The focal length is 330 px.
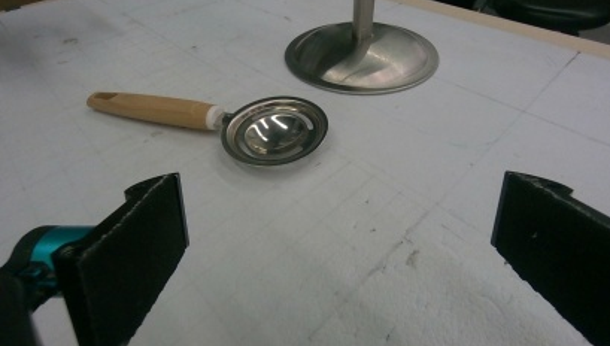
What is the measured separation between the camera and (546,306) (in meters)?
0.140

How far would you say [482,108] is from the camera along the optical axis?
0.794 feet

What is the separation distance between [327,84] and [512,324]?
0.207 meters

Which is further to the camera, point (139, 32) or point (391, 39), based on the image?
point (139, 32)

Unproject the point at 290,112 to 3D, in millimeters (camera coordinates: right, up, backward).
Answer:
(-11, 43, -232)

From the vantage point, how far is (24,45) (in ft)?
1.214

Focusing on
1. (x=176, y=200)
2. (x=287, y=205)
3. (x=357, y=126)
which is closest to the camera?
(x=176, y=200)

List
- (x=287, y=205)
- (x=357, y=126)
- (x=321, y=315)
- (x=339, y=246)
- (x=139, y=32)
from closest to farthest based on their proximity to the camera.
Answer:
1. (x=321, y=315)
2. (x=339, y=246)
3. (x=287, y=205)
4. (x=357, y=126)
5. (x=139, y=32)

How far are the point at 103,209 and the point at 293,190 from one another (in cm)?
11.4

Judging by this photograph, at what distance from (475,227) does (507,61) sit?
0.646ft

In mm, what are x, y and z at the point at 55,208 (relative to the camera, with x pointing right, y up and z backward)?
(-152, -21, -196)

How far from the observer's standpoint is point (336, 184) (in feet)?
0.647

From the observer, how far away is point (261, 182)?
0.201 metres

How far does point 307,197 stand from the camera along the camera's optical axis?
0.626ft

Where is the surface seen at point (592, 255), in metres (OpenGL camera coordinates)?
(0.055, -0.016, -0.062)

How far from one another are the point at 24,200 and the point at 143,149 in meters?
0.075

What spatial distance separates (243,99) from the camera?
269 mm

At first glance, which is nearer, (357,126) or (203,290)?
(203,290)

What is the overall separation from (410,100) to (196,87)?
0.604 ft

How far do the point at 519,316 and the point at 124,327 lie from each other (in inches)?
5.94

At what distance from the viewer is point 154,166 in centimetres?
21.7

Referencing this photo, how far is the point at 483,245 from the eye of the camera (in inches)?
6.41

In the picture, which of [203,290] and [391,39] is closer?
[203,290]
